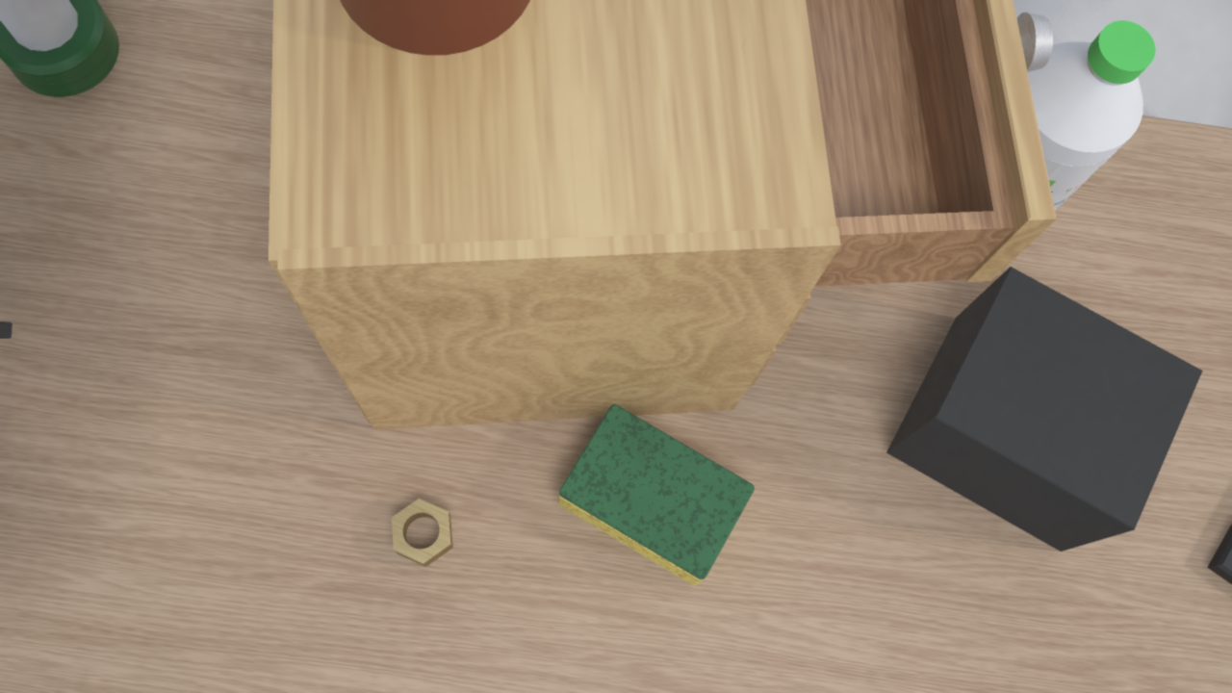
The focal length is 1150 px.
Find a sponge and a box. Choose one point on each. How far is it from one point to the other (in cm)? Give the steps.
Sponge: pixel (655, 495), depth ≈ 64.3 cm
Box: pixel (1046, 414), depth ≈ 61.5 cm
Difference across the image ≈ 21.3 cm
Depth difference = 64.3 - 61.5 = 2.8 cm
Distance = sqrt(difference across the image^2 + depth difference^2) = sqrt(21.3^2 + 2.8^2) = 21.5 cm
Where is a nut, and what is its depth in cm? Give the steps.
Location: (412, 515)
Edges: (396, 551), (448, 514)
Apparent size = sqrt((448 - 396)^2 + (551 - 514)^2) = 64 px
Real size ≈ 3.6 cm
Depth = focal length * real size / apparent size = 1150 * 3.6 / 64 = 64.7 cm
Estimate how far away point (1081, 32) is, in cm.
163.8
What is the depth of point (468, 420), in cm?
67.7
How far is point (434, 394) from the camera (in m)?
0.616
